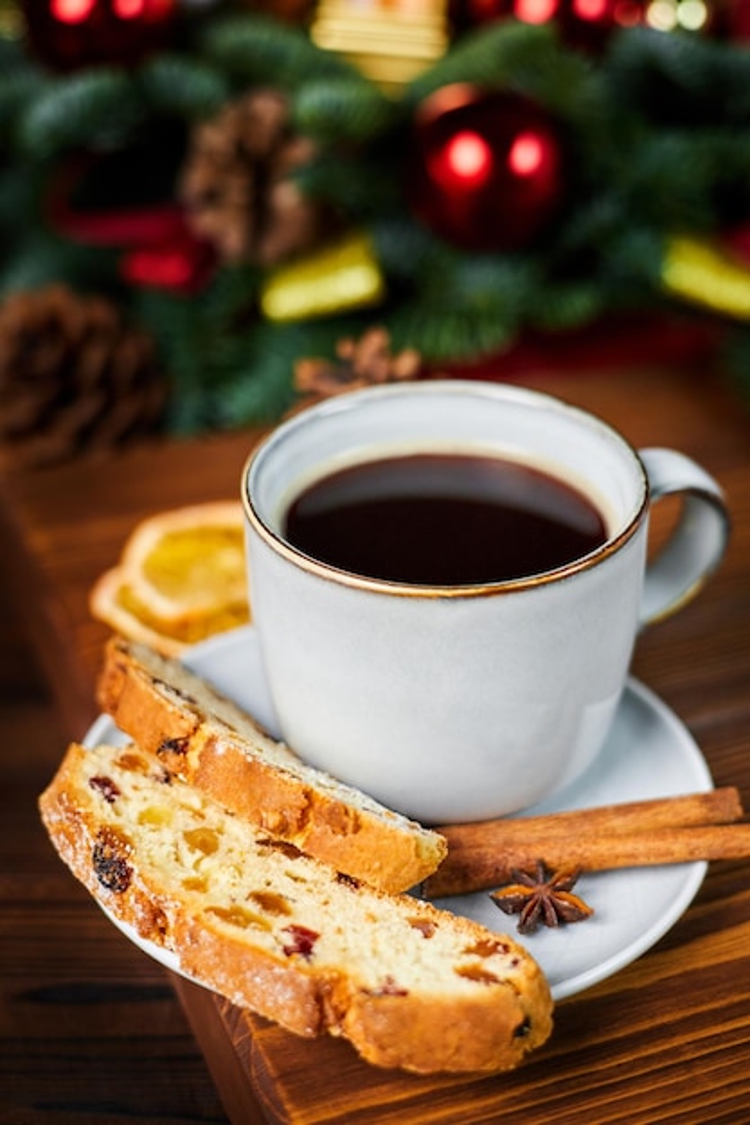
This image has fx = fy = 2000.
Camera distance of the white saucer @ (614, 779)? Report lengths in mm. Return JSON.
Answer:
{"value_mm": 469}
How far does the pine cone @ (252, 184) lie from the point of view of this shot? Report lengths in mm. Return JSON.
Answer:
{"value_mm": 666}
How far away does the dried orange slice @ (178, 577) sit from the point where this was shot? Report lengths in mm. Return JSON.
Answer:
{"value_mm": 544}
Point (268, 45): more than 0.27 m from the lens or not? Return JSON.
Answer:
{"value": true}
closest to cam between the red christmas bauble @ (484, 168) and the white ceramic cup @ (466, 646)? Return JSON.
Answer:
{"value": "white ceramic cup"}
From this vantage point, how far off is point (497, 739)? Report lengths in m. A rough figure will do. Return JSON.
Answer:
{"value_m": 0.44}
